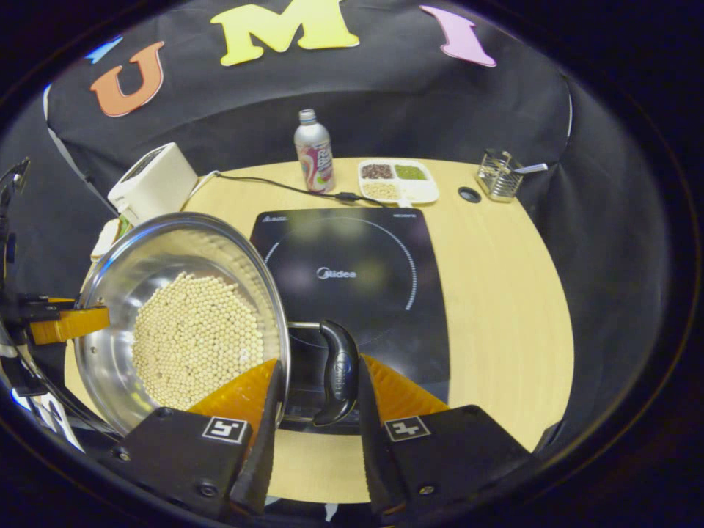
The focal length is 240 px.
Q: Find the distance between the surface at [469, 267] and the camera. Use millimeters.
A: 325
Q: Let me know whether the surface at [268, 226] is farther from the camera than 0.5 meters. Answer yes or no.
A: no
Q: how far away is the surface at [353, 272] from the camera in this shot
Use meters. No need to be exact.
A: 0.29
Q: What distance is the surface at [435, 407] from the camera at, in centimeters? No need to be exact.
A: 8
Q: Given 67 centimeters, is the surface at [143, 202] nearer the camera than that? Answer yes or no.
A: yes
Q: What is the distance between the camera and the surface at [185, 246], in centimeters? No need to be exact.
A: 18
